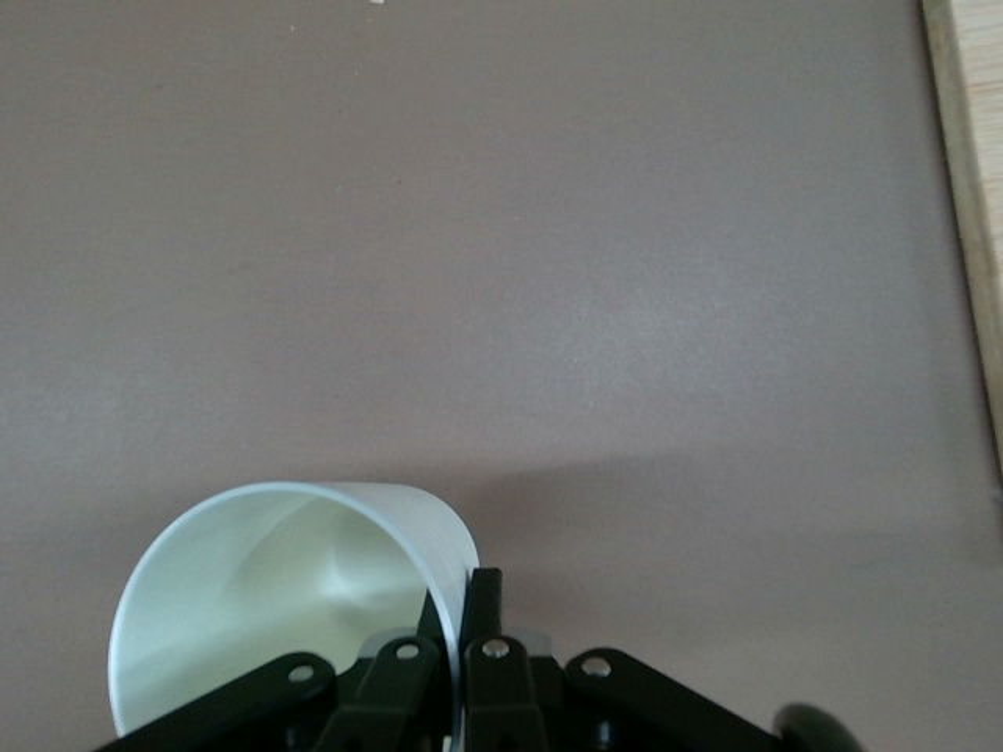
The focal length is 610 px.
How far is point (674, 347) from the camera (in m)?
0.246
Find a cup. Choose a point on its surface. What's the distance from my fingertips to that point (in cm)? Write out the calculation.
Where the fingertips would meet: at (465, 599), depth: about 16.4 cm
Cup: at (270, 571), depth: about 17.3 cm
Forward = object depth - fingertip depth = 17.3 - 16.4 = 0.9 cm
Right of the fingertips: about -5.6 cm
Down from the fingertips: about -0.5 cm
Distance = sqrt(forward^2 + right^2 + down^2) = sqrt(0.9^2 + (-5.6)^2 + (-0.5)^2) = 5.7 cm
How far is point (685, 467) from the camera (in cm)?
24.3
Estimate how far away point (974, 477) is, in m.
0.237
